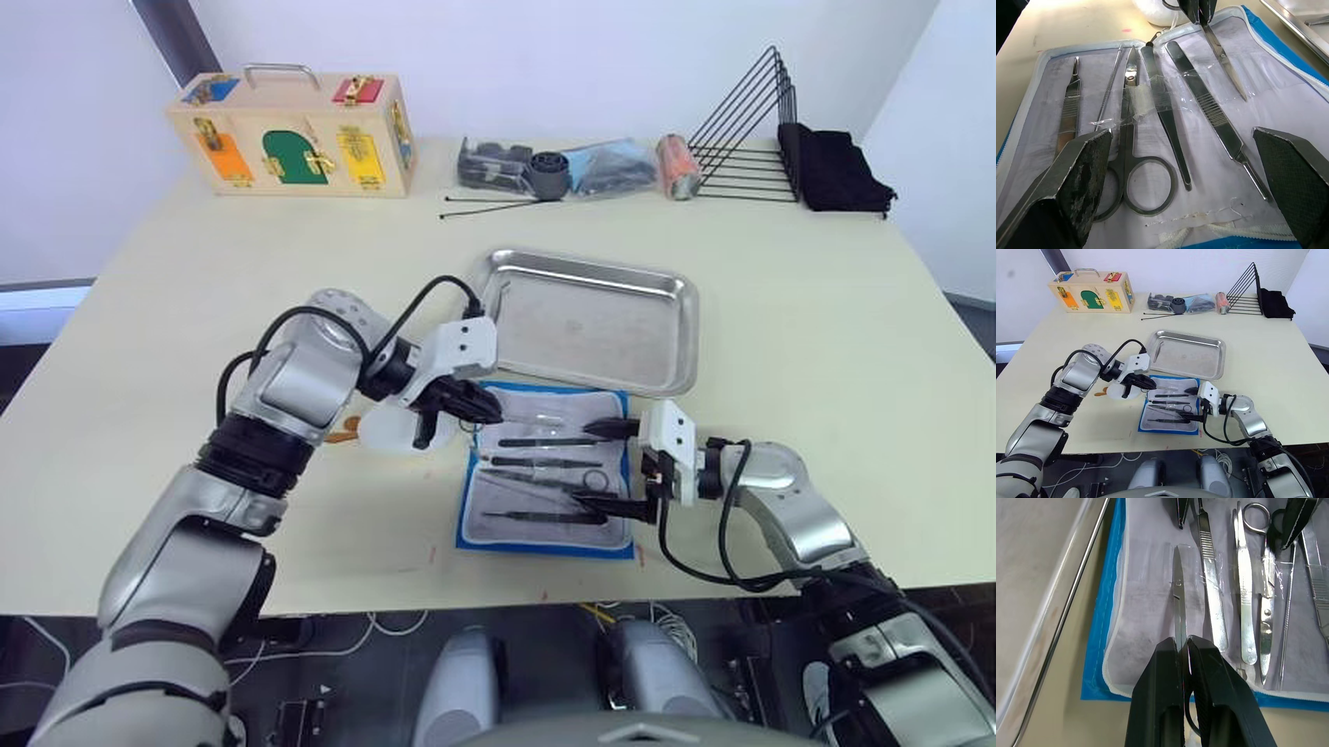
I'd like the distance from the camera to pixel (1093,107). approximately 121 mm
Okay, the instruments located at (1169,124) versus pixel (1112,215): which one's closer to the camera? pixel (1112,215)
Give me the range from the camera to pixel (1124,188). approximately 90 mm
